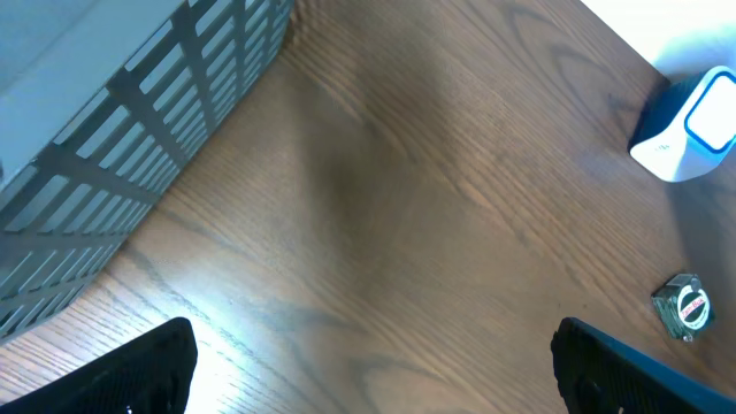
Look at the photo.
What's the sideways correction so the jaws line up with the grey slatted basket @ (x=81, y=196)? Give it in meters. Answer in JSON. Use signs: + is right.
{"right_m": -0.144}
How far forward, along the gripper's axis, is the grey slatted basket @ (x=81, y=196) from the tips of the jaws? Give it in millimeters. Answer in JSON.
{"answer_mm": 97}
